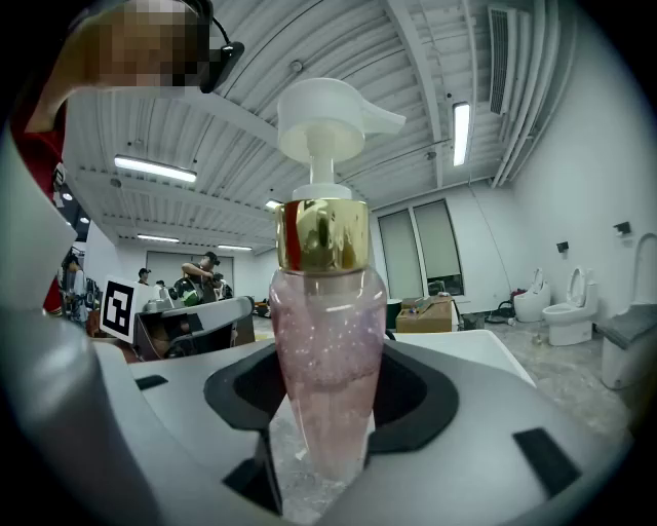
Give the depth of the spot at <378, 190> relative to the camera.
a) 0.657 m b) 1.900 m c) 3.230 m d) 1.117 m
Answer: c
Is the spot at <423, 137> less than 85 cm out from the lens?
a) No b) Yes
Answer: a
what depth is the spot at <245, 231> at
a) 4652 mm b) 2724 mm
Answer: a
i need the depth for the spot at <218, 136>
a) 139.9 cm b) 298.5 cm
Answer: a
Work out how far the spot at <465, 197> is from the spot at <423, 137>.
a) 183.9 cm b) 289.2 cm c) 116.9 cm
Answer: a
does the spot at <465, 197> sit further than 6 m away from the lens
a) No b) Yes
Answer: a
